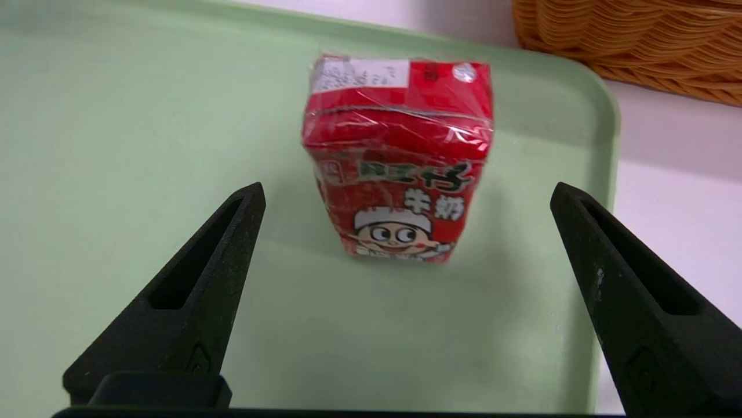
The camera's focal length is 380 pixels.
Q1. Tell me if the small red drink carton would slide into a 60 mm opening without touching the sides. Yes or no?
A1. yes

